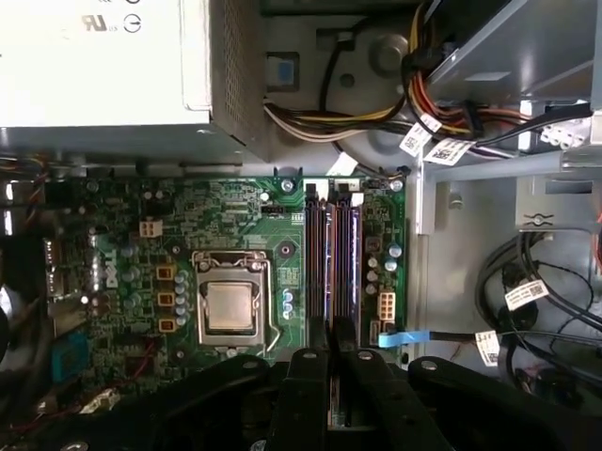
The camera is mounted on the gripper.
<question>Determine whether the surface at 571,35 is positioned farther from the camera than the surface at 103,125.</question>
<answer>Yes.</answer>
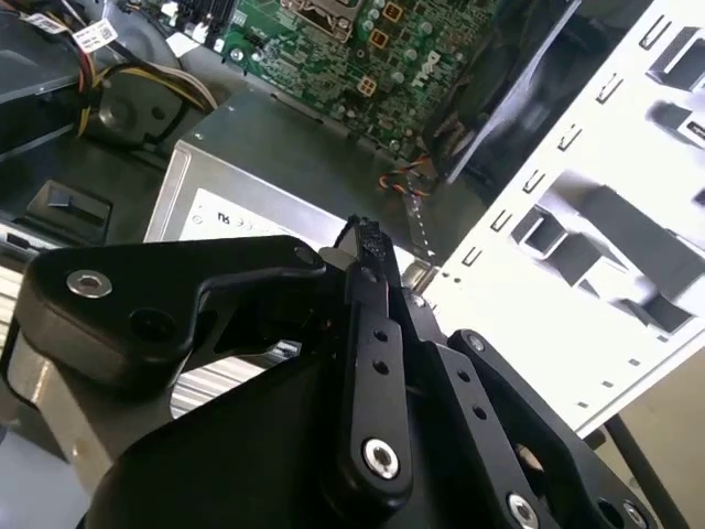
<question>Determine whether the surface at 413,31 is positioned farther from the camera than the surface at 365,140.</question>
<answer>No.</answer>
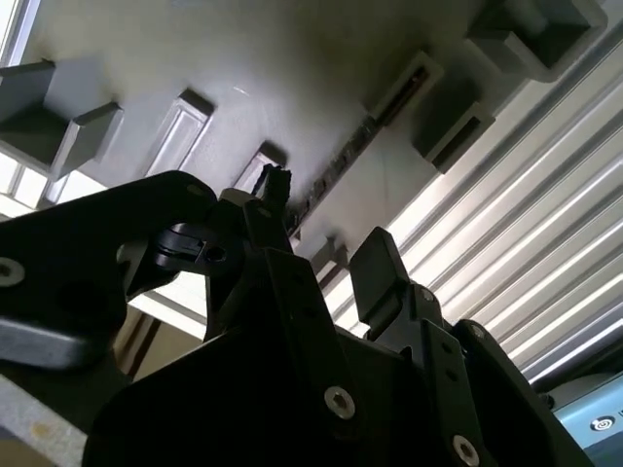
<question>Determine whether the surface at 401,54 is positioned farther from the camera than the surface at 463,157.</question>
<answer>No.</answer>
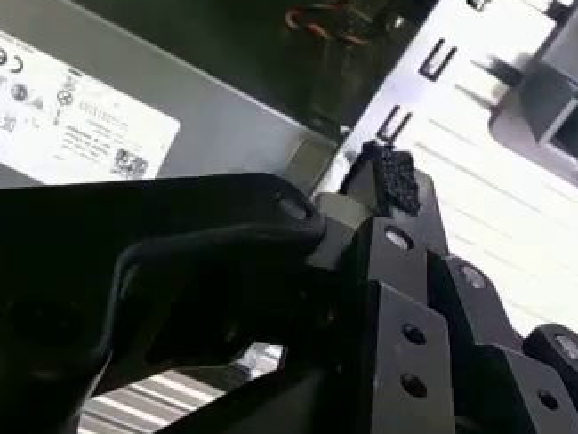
<question>Determine whether the surface at 77,228 is positioned farther from the camera than the surface at 441,299.</question>
<answer>No.</answer>
